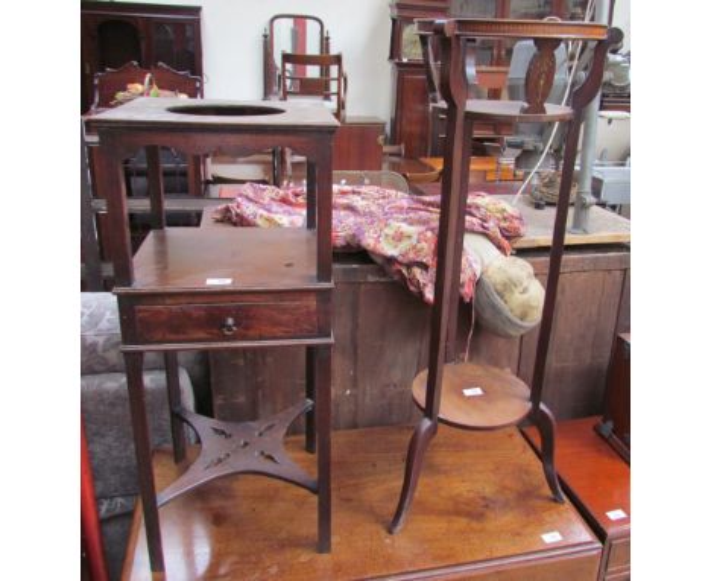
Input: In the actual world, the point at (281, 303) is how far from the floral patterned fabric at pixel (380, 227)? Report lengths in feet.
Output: Approximately 1.5 feet
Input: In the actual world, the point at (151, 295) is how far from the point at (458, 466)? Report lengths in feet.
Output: Approximately 2.7 feet
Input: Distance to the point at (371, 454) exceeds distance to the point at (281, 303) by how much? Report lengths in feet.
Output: Approximately 1.6 feet
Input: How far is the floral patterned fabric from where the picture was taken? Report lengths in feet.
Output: Approximately 6.8 feet
